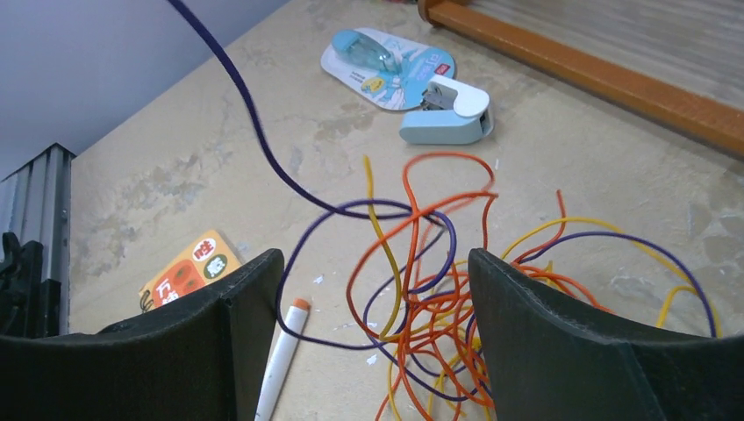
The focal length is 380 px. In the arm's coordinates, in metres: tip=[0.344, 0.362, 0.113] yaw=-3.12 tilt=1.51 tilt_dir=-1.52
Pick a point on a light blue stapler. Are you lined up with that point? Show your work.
Light blue stapler: at (453, 122)
Spot straight below the gripper: (433, 328)
Offset right in the picture ≈ 0.032 m
Offset up in the picture ≈ 0.138 m
Picture right, in the arm's axes = (cos(yaw), sin(yaw)) = (cos(-3.12), sin(-3.12)) = (-1.000, -0.022)
Picture up, in the arm's axes = (-sin(yaw), cos(yaw)) = (0.022, -1.000)
Move = offset right * picture right + offset up * picture up = 0.032 * (-1.000, -0.022) + 0.138 * (0.022, -1.000) = (-0.029, -0.139) m
Goal = tip + move = (0.344, 0.362) + (-0.029, -0.139) = (0.315, 0.223) m
Distance to move = sqrt((-0.029)^2 + (-0.139)^2) = 0.142 m
Lined up (within 0.02 m)? 0.142 >= 0.02, so no
